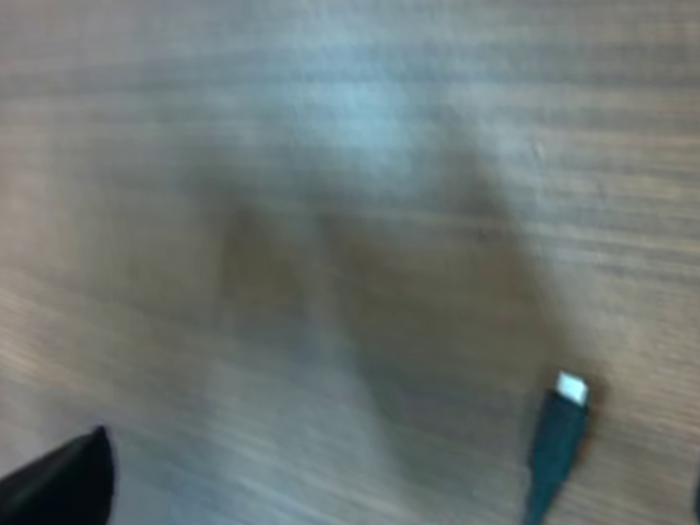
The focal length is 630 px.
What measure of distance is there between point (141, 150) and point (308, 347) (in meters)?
0.123

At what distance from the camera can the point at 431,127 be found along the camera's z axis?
0.205 meters

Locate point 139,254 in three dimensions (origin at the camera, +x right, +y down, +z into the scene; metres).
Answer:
(-0.090, -0.004, 0.278)

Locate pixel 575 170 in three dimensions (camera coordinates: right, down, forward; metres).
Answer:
(0.067, -0.027, 0.179)

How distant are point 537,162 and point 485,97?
0.093ft

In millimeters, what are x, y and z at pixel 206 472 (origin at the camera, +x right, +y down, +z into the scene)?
(-55, 81, 249)

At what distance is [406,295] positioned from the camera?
0.678 feet

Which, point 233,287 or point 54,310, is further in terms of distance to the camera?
point 54,310

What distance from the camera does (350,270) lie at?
0.219 metres

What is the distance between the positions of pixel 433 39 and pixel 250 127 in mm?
82

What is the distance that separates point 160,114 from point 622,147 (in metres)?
0.194

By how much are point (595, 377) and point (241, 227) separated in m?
0.142

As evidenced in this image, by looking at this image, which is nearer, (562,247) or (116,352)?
(562,247)

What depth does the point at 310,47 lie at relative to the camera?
0.235m

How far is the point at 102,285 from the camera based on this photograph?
290 millimetres

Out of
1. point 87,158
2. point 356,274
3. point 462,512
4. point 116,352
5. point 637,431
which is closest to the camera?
point 637,431

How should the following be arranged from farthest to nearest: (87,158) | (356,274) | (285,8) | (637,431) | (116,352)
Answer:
(87,158)
(116,352)
(285,8)
(356,274)
(637,431)

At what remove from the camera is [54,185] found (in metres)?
0.314

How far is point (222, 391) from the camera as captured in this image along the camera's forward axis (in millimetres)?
248

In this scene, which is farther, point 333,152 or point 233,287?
point 233,287

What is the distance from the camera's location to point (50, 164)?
0.316 m

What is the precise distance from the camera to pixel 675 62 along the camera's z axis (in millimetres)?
165

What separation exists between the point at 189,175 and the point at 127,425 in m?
0.109
